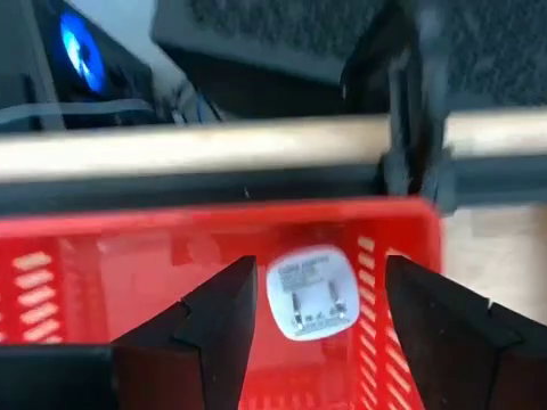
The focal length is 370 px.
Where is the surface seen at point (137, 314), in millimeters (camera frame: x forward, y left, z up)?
(158, 58, -47)

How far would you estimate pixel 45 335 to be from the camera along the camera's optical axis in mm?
145

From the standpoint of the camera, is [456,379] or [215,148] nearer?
[456,379]

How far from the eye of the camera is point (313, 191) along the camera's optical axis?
137 millimetres

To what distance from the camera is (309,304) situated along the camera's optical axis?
0.118 m

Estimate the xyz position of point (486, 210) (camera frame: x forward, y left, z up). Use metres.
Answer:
(0.158, -0.094, -0.002)

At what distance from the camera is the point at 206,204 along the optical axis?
137 millimetres

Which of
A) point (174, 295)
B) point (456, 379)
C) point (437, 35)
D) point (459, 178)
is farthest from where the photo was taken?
point (174, 295)

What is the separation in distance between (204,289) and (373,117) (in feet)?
0.352

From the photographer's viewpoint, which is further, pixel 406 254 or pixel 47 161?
pixel 47 161

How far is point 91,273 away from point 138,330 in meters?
0.106

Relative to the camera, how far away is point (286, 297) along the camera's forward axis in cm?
11.8

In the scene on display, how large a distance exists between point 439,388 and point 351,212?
1.80 inches

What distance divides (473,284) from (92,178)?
0.164 meters

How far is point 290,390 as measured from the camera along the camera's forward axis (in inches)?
6.34

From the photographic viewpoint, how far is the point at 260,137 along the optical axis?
152 mm

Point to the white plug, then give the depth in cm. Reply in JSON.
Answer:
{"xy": [311, 295], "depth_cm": 11.8}

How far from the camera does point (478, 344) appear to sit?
62 mm
